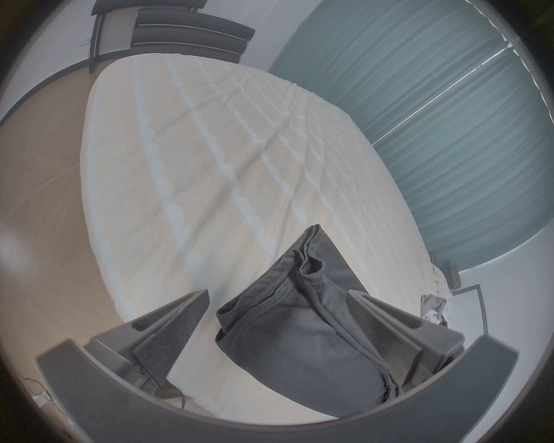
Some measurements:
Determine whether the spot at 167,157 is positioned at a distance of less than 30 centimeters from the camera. Yes.
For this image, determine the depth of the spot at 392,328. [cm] 4.5 centimeters.
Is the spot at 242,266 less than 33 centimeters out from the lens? Yes.
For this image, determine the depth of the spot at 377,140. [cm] 117.0 centimeters.
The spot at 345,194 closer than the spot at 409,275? Yes.
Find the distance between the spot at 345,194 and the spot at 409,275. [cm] 43.9 centimeters.
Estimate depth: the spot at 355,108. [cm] 116.5 centimeters.
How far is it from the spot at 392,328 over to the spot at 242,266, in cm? 12.9 centimeters.
